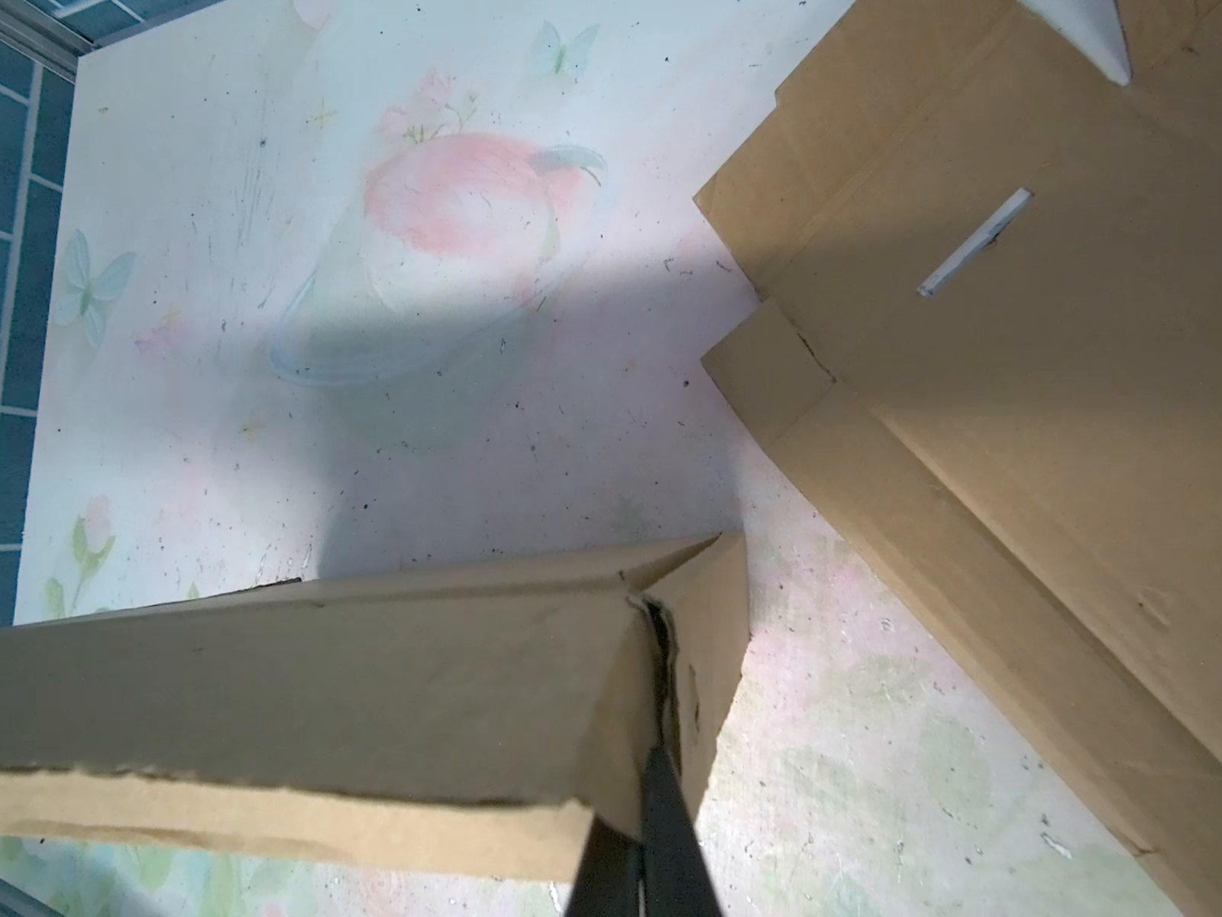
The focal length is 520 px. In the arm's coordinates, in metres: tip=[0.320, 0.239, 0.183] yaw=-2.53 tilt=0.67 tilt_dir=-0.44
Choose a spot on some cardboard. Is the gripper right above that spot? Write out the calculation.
Cardboard: at (1073, 437)
Going straight down, the gripper lands at: (751, 631)
Offset right in the picture ≈ 0.132 m
Offset up in the picture ≈ 0.078 m
Picture right, in the arm's axes = (cos(yaw), sin(yaw)) = (cos(-2.53), sin(-2.53)) = (-0.819, -0.574)
Picture up, in the arm's axes = (-sin(yaw), cos(yaw)) = (0.574, -0.819)
Move = offset right · picture right + offset up · picture up = 0.132 · (-0.819, -0.574) + 0.078 · (0.574, -0.819) = (-0.063, -0.140) m
New position = tip + move = (0.320, 0.239) + (-0.063, -0.140) = (0.257, 0.099) m
Length of the move = √((-0.063)² + (-0.140)²) = 0.154 m
Lined up (within 0.02 m)? 0.154 ≥ 0.02, so no
